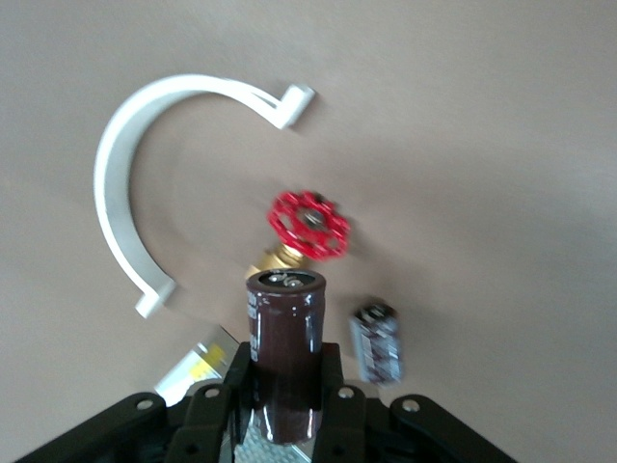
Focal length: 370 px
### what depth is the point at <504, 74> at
21 centimetres

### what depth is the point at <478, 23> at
20 centimetres

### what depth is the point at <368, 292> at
26 centimetres

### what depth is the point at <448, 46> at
21 centimetres

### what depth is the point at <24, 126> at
28 centimetres

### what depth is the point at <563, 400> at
25 centimetres

